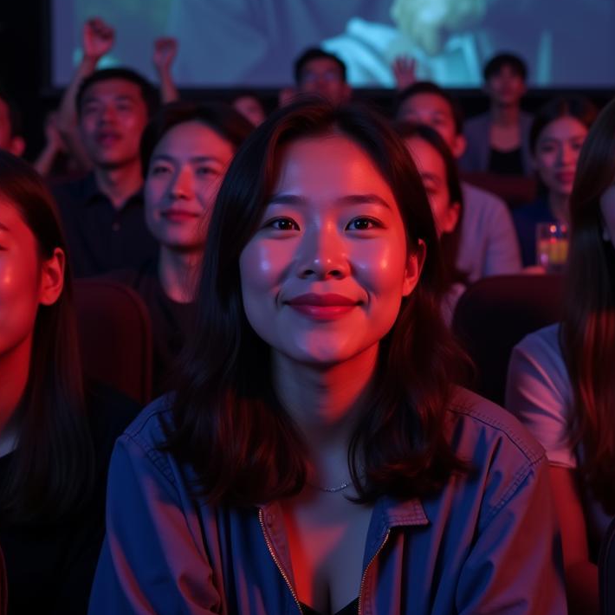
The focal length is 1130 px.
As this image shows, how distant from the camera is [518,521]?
1.26m

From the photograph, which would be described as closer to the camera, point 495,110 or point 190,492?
point 190,492

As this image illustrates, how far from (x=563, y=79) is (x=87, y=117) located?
4.86 m

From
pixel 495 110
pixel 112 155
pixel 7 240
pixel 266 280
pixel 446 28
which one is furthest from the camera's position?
pixel 446 28

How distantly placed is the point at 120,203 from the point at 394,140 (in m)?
2.62

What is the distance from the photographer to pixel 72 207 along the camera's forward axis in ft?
12.7

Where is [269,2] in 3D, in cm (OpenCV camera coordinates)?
(-25, -203, 747)

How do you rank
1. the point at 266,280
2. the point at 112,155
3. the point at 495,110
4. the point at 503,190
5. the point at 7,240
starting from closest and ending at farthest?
the point at 266,280 < the point at 7,240 < the point at 112,155 < the point at 503,190 < the point at 495,110

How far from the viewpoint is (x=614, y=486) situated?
5.64ft

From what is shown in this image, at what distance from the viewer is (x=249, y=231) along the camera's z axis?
1.32 metres

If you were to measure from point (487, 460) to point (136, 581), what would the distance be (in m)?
0.42

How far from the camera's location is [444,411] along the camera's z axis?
134 centimetres

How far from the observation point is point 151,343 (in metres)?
2.14

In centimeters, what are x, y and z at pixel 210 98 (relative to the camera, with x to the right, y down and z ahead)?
(-64, -139, 749)

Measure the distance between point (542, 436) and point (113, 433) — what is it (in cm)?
65

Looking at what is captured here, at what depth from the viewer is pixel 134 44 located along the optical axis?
7366mm

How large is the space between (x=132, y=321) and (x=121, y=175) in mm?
1878

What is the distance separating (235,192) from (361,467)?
1.19ft

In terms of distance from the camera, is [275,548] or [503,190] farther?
[503,190]

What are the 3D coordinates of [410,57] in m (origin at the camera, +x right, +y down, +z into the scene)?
(0.69, -1.68, 7.57)

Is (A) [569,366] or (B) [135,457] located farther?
(A) [569,366]

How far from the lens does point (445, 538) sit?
1308 millimetres

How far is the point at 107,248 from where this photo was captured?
3764mm
